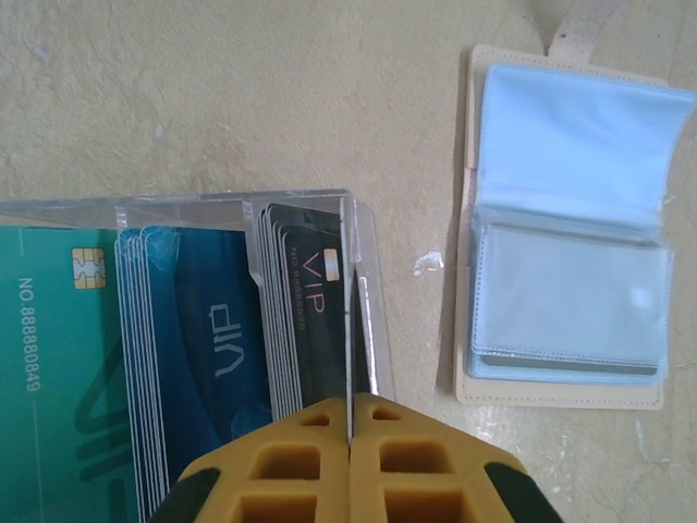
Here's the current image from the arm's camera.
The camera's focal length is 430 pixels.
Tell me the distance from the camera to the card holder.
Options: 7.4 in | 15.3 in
7.4 in

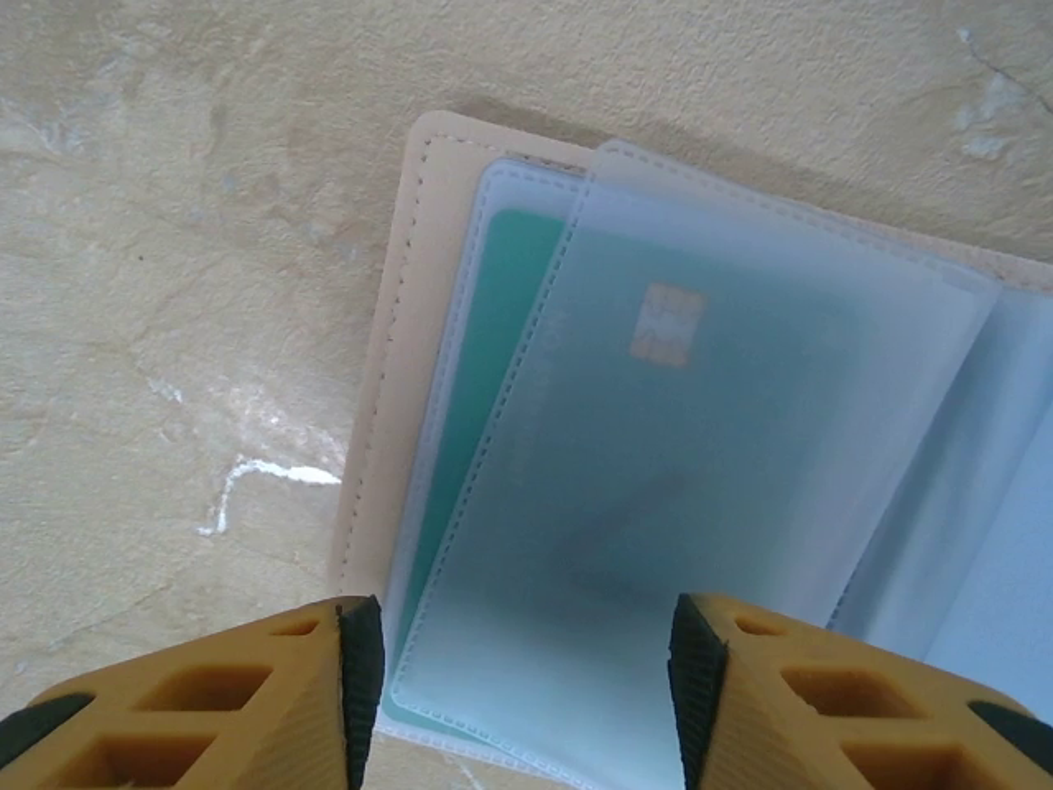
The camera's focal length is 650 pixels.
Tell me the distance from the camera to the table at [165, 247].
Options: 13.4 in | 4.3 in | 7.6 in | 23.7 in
4.3 in

